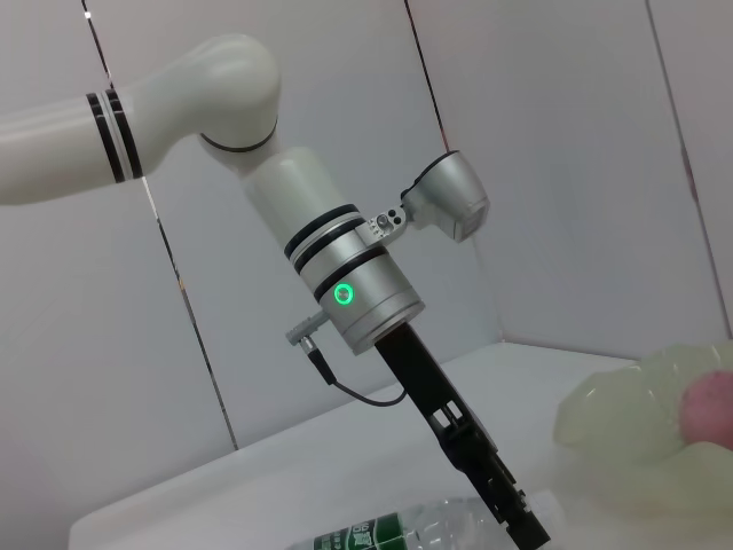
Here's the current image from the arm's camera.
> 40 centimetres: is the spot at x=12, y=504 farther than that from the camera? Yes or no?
yes
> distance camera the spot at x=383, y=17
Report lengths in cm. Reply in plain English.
The camera sees the spot at x=383, y=17 at a depth of 92.5 centimetres.
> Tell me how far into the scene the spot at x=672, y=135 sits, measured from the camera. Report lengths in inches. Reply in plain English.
The range from the camera to the spot at x=672, y=135 is 24.3 inches.
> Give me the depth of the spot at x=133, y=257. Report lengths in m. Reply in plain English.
Seen from the camera, the spot at x=133, y=257 lies at a depth of 0.840 metres.
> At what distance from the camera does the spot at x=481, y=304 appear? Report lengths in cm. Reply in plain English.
In camera coordinates, the spot at x=481, y=304 has a depth of 99.9 centimetres.
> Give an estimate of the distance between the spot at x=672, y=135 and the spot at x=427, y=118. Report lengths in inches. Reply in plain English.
Going straight from the spot at x=672, y=135 to the spot at x=427, y=118 covers 15.7 inches.
